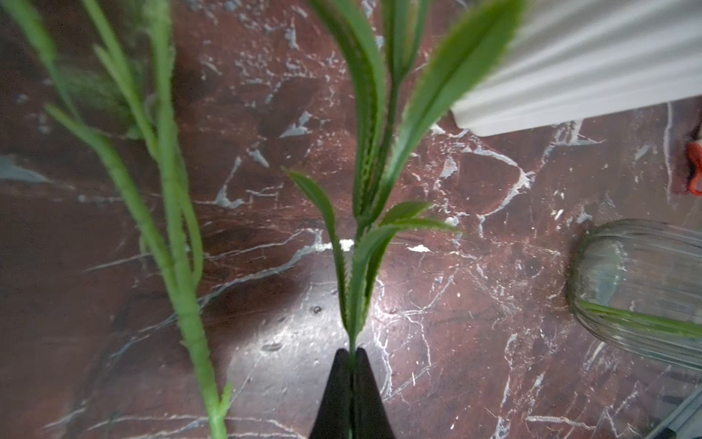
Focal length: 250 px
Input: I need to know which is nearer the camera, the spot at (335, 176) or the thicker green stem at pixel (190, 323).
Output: the thicker green stem at pixel (190, 323)
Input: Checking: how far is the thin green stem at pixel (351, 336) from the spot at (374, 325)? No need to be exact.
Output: around 5 centimetres
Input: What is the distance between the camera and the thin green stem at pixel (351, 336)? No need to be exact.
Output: around 10 centimetres
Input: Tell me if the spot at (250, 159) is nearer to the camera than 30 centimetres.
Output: yes
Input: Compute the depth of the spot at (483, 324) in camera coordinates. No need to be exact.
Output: around 18 centimetres
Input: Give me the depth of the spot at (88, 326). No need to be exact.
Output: around 9 centimetres
